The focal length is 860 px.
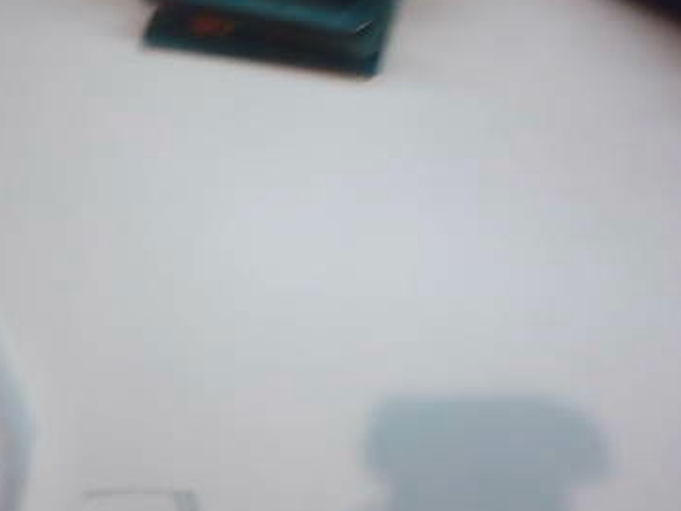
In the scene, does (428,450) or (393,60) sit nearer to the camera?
(428,450)

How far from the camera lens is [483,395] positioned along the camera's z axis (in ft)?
1.227

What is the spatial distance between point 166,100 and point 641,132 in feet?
0.758

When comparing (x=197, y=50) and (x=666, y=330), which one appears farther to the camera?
(x=197, y=50)

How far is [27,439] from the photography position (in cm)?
37.8

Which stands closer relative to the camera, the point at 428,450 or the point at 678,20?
the point at 428,450

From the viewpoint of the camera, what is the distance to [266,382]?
15.01 inches

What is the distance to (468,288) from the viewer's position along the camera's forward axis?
0.391 metres

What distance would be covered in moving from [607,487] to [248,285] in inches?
6.74

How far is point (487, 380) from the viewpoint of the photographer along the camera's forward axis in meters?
0.376

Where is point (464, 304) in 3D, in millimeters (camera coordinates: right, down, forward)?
(54, 21, 389)

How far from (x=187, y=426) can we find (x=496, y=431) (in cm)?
13.1

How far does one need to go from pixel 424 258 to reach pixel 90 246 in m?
0.159

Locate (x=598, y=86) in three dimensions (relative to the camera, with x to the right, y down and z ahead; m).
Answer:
(0.123, -0.081, 0.424)

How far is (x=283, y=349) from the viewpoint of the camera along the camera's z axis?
38.6 cm

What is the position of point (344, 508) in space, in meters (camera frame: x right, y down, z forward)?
(0.001, 0.103, 0.360)

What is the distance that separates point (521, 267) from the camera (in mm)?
393

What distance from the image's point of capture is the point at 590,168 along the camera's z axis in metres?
0.409

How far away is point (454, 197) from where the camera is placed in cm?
40.8

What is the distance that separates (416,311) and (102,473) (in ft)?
0.503

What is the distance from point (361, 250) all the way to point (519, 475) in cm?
11.7
